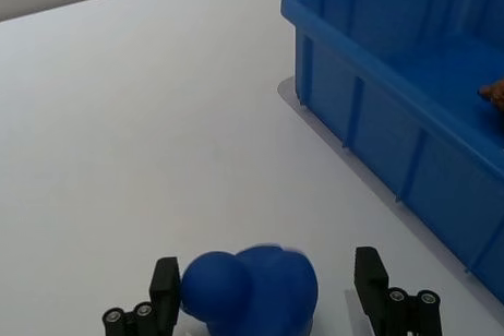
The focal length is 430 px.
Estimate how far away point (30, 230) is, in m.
0.217
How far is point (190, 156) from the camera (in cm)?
25.3
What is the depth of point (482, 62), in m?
0.304
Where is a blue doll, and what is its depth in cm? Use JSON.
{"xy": [253, 299], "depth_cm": 15.1}
